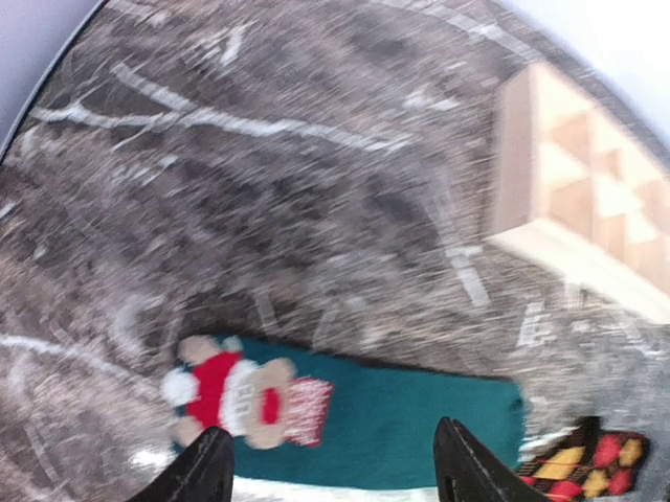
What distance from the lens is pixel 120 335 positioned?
0.617 ft

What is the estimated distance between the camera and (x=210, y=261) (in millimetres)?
209

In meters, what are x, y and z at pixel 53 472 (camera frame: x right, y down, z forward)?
(-0.178, 0.144, 0.157)

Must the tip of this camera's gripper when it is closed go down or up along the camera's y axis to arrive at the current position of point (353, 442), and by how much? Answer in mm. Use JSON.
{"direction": "down", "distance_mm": 65}

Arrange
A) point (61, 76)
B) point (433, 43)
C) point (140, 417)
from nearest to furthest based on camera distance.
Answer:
1. point (140, 417)
2. point (61, 76)
3. point (433, 43)

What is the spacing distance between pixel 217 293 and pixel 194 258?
0.025 metres

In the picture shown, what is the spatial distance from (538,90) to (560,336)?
0.209 metres

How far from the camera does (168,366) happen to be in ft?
0.629

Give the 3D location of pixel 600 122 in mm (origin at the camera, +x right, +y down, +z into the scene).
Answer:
(271, -128, 268)

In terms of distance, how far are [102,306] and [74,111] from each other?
14.4cm

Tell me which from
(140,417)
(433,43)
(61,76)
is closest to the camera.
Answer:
(140,417)

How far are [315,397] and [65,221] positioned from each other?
19.4cm

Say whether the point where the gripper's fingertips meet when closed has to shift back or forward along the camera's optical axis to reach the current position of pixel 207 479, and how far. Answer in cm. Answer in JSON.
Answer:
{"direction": "back", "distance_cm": 2.1}

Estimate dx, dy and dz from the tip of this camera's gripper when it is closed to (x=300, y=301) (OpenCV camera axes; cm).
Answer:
(-1.7, -2.2, 12.7)

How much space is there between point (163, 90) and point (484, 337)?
293mm

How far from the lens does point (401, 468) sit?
20.2cm

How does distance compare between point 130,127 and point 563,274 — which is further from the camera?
point 563,274

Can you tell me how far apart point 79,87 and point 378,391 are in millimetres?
303

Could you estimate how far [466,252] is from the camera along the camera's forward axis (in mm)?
251

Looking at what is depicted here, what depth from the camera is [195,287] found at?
0.204 meters

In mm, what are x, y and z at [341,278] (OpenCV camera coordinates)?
(10, 16, 226)

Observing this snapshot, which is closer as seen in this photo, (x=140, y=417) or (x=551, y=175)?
(x=140, y=417)

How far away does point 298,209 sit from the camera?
0.747 ft

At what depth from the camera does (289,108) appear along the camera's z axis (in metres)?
0.239

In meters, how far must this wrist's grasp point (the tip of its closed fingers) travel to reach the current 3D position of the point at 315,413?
0.117

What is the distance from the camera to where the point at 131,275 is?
19.6 cm
